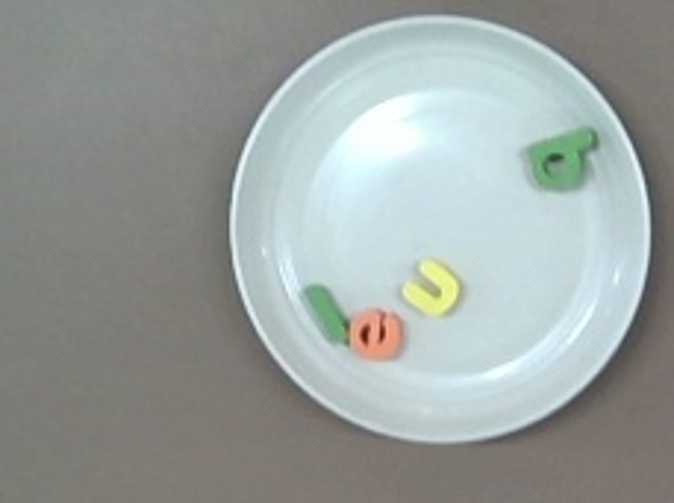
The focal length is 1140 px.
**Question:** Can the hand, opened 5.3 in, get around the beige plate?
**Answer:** no

